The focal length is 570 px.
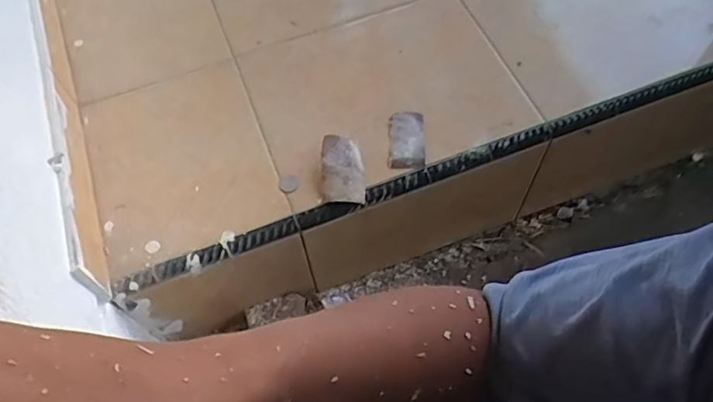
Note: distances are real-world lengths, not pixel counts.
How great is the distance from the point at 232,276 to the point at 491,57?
549 mm

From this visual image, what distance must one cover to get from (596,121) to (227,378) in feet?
2.584

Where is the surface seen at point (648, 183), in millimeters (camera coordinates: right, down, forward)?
(558, -33, 1089)

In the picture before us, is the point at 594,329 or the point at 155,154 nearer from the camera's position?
the point at 594,329

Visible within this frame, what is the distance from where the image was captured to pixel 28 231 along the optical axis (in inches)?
22.99

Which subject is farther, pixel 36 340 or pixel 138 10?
pixel 138 10

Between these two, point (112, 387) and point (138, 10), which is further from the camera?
point (138, 10)

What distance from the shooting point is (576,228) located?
1.069 m

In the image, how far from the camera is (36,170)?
0.663m

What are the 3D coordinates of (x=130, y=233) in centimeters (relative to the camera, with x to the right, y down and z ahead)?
(-31.0, 4.4, 78.2)

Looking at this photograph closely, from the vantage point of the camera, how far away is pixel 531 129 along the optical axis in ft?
2.728

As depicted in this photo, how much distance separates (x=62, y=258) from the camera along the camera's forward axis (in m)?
0.648

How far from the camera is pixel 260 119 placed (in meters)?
0.852

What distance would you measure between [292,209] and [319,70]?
23.9cm

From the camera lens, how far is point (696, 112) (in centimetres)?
92.2

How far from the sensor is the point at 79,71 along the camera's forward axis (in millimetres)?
911

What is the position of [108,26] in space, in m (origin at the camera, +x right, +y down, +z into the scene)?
(-0.415, -0.292, 0.955)

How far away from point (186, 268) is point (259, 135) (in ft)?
0.728

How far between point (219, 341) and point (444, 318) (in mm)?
150

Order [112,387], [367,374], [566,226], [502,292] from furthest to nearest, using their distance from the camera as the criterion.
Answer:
[566,226] > [502,292] > [367,374] > [112,387]

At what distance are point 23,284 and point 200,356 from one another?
0.411 metres

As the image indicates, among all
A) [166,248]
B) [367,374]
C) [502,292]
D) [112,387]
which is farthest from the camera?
[166,248]

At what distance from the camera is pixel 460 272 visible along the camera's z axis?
1033 mm
